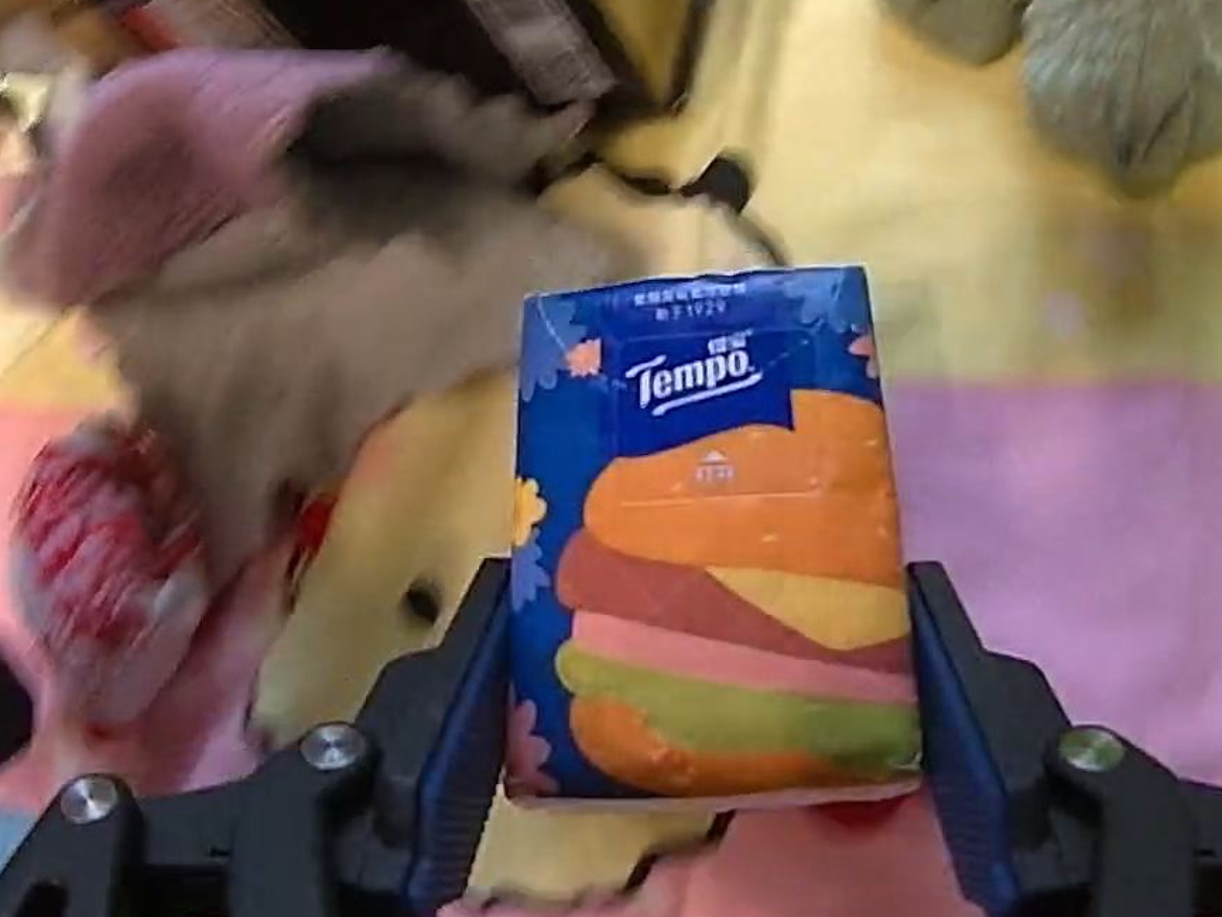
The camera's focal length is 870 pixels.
1. To pick up the blue Tempo tissue pack, how wide is it across? Tell me briefly.
Probably around 4.8 cm.
2. How far does the crumpled green cloth lie from the point of view of this shot? Answer in a sentence.
I'd estimate 12.8 cm.
